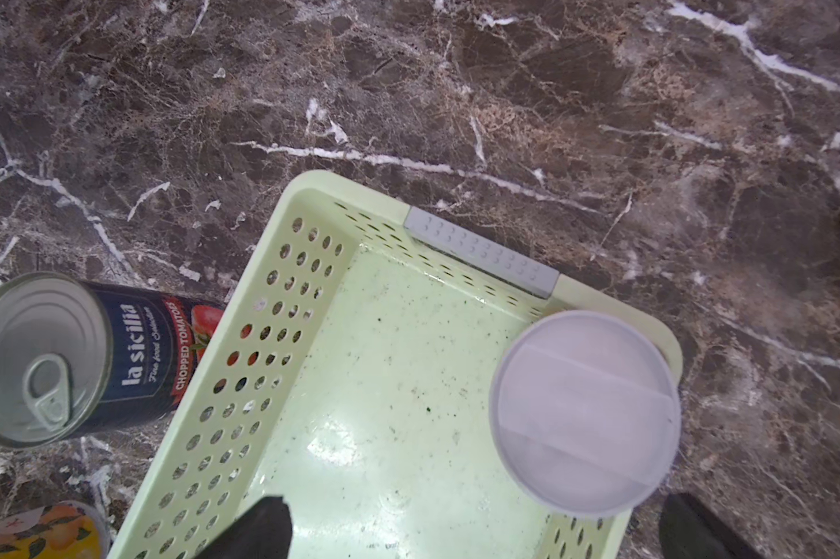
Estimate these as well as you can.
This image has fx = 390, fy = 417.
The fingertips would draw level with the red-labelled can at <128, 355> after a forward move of 3 in.
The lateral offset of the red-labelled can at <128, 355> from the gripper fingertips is 6 in left.
